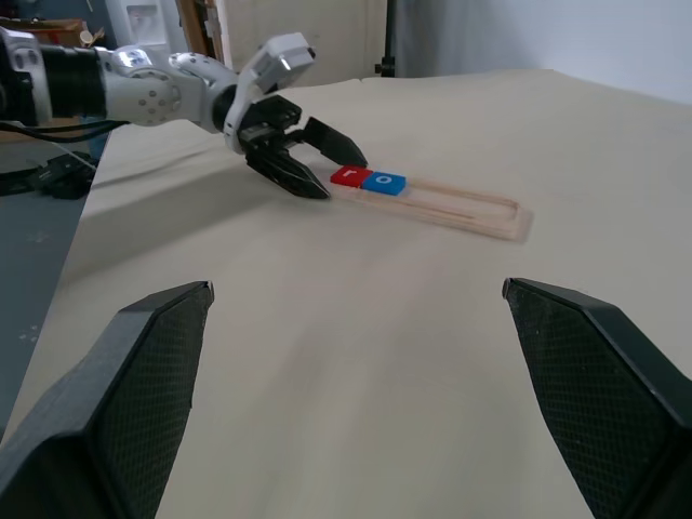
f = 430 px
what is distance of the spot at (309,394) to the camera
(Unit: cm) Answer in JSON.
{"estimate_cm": 19.7}
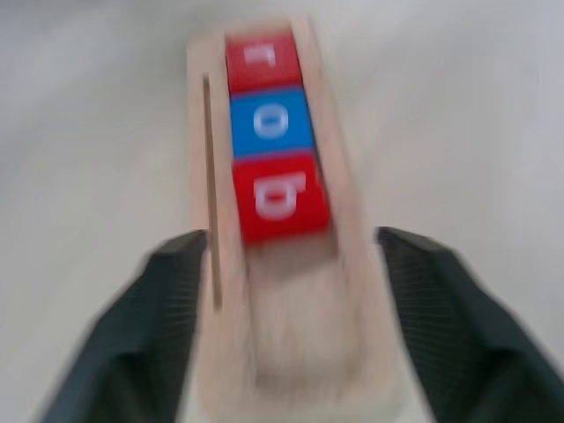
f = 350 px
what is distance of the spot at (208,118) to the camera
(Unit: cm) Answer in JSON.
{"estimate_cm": 15.4}
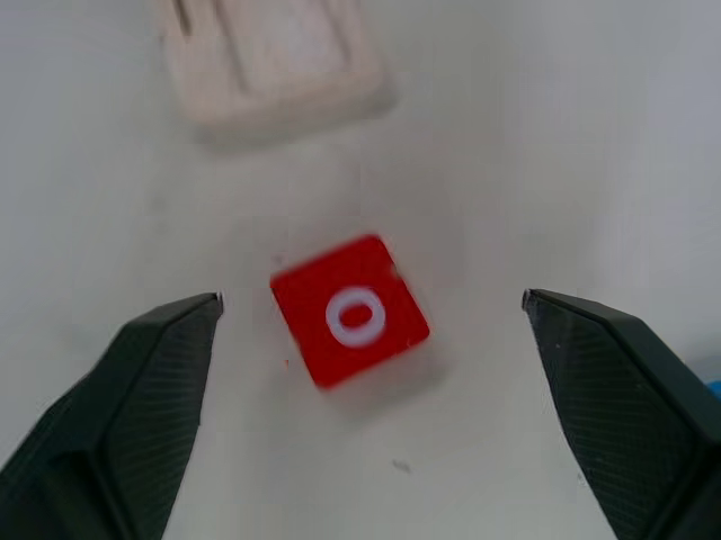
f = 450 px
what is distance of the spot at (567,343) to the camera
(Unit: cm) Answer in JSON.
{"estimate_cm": 8.5}
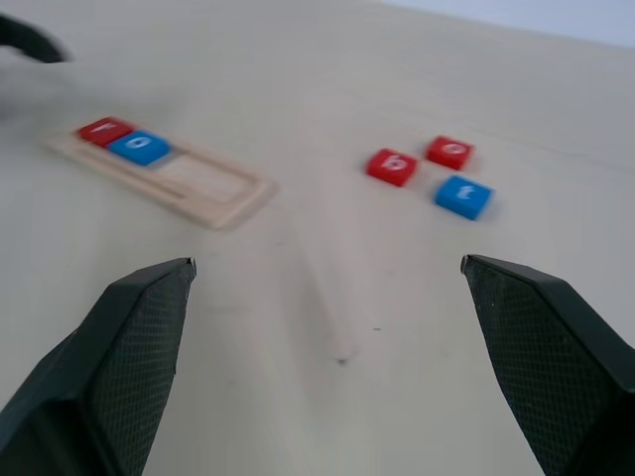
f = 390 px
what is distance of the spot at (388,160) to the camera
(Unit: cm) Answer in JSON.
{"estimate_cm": 30.3}
